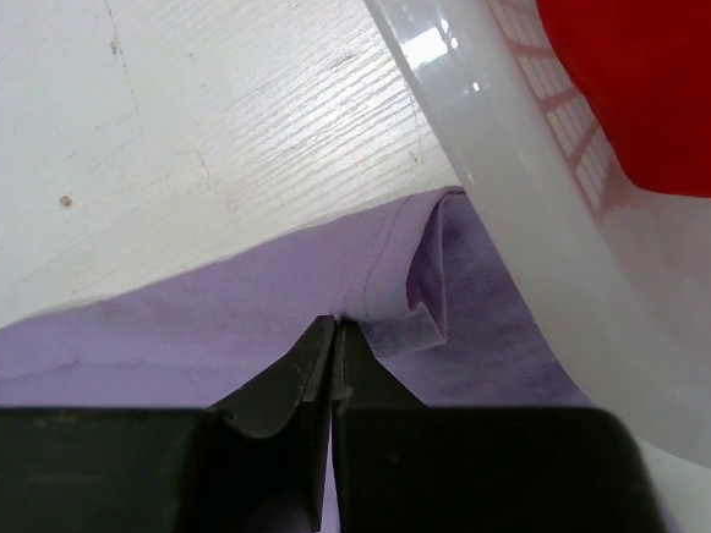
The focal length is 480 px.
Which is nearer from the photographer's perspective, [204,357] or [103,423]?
[103,423]

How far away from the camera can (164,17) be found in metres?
0.189

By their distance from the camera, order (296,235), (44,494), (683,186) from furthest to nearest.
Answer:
(296,235) → (683,186) → (44,494)

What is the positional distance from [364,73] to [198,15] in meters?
0.070

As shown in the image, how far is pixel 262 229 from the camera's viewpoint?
200 mm

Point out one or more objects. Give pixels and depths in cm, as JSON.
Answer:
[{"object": "cloth", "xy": [271, 309], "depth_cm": 20.1}]

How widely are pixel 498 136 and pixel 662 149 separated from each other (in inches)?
2.56

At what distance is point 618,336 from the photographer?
7.1 centimetres

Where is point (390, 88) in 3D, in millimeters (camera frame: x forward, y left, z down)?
(173, -13, -64)

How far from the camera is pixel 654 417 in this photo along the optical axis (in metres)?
0.072

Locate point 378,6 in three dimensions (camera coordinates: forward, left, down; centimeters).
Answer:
(6.9, -0.3, -3.7)

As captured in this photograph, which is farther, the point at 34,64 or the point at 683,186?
the point at 34,64

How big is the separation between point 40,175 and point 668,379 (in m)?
0.255

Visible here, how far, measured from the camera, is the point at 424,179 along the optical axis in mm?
178

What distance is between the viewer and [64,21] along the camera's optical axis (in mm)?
201

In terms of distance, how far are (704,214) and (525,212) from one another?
0.327 feet

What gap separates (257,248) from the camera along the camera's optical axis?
0.664 ft

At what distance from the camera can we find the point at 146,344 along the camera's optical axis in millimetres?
229
